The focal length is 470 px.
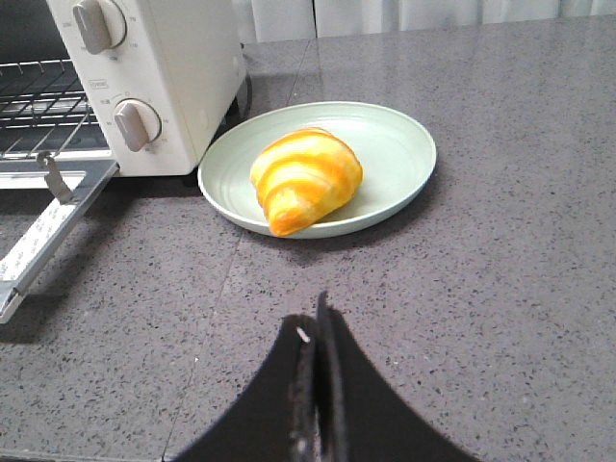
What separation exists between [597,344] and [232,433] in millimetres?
255

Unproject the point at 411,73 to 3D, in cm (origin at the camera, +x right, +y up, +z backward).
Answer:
(12.8, 17.6, -57.2)

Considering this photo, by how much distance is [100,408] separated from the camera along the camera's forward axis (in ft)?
0.86

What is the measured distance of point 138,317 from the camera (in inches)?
12.22

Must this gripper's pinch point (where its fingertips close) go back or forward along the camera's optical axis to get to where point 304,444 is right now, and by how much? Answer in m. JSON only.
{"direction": "back", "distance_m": 0.050}

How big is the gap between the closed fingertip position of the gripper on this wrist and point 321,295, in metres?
0.19

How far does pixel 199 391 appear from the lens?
263 mm

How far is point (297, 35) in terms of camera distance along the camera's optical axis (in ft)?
2.36

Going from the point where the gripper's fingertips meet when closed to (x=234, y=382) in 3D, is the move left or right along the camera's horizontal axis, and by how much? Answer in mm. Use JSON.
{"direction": "left", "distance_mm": 42}

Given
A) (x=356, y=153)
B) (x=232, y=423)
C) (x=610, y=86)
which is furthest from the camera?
(x=610, y=86)

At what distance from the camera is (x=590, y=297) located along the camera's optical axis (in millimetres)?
281

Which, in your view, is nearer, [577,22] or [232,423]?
[232,423]

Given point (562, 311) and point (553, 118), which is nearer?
point (562, 311)

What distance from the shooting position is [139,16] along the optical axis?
31.5cm

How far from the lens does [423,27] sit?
692 millimetres

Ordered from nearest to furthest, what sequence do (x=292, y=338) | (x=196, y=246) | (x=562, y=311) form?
(x=292, y=338) → (x=562, y=311) → (x=196, y=246)

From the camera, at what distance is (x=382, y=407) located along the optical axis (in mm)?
74

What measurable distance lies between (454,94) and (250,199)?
0.27 meters

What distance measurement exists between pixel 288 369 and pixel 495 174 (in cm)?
34.8

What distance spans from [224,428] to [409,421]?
0.089 feet

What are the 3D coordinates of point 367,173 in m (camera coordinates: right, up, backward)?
(0.053, 0.039, -0.404)

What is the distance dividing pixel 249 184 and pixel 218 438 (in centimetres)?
35.3

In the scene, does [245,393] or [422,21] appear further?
[422,21]

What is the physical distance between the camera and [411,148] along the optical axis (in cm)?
41.0

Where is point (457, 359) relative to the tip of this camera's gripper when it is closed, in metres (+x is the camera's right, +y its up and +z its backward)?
(0.080, -0.044, -0.142)

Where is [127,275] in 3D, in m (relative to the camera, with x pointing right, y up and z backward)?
(-0.128, -0.040, -0.344)

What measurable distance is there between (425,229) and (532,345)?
0.11m
